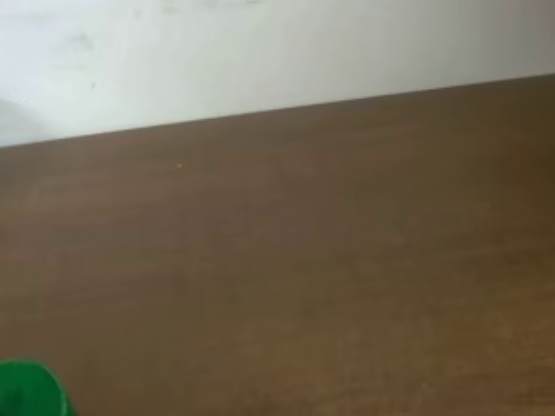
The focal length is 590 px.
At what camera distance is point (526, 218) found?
430 mm

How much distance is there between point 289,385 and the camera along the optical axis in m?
0.318

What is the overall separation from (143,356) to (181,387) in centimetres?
3.6

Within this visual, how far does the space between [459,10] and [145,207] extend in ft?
1.239

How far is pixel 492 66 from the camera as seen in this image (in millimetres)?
643

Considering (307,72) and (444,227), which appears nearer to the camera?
(444,227)

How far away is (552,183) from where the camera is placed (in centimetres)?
46.8

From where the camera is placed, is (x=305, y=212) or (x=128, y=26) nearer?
(x=305, y=212)

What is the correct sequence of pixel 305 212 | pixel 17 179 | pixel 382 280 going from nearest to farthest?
pixel 382 280, pixel 305 212, pixel 17 179

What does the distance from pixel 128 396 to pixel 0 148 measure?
39.3cm

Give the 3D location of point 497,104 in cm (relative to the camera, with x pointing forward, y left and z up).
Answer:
(60.4, -22.5, 10.6)

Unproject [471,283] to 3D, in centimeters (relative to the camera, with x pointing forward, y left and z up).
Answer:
(37.4, -12.2, -4.7)

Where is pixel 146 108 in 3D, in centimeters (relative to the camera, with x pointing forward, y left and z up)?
(61.3, 13.6, 10.4)

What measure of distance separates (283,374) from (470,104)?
39.7 centimetres

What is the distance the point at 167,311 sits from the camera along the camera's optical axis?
375 millimetres

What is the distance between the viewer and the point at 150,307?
380 mm

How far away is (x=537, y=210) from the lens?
1.436ft

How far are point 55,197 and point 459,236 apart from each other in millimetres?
335

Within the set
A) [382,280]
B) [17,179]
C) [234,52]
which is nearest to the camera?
[382,280]

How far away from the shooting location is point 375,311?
0.360 m

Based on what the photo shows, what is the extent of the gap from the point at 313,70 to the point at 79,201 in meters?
0.273

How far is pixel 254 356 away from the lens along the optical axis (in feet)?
1.107

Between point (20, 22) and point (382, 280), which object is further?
point (20, 22)
